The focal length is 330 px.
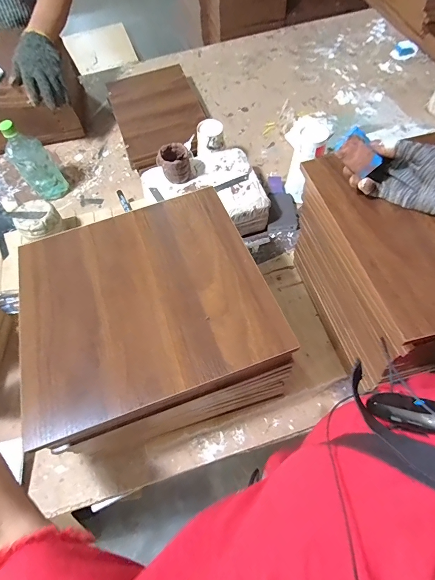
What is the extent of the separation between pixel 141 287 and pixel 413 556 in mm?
383

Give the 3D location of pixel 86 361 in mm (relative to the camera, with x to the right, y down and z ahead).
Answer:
(-162, 89, 408)

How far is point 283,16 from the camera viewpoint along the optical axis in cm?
167.5

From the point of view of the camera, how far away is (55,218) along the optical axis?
73.3cm

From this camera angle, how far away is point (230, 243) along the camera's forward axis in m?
0.486

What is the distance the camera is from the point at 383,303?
38.2 centimetres

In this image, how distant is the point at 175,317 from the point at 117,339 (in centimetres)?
7.7

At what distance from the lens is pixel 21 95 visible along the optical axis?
79.1cm

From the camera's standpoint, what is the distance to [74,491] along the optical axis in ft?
1.788

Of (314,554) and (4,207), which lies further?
(4,207)

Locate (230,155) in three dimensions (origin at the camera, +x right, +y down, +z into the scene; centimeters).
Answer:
(3.3, -32.9, 80.5)

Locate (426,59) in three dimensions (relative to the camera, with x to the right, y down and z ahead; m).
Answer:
(0.689, -0.761, 1.086)

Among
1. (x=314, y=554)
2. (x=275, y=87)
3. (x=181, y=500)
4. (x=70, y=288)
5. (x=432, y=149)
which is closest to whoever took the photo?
(x=314, y=554)

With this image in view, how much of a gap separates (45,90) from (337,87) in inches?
34.01

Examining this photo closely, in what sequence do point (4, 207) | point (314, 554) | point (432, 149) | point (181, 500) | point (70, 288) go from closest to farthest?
1. point (314, 554)
2. point (432, 149)
3. point (70, 288)
4. point (4, 207)
5. point (181, 500)

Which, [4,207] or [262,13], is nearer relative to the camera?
[4,207]

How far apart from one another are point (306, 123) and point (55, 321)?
862 millimetres

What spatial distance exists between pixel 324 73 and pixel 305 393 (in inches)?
41.42

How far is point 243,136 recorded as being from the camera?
3.207ft

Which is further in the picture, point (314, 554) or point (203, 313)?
point (203, 313)

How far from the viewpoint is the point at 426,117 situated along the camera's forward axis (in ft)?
3.203

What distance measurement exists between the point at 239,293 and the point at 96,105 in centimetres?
93.4

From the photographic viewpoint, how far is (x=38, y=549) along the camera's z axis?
234 mm
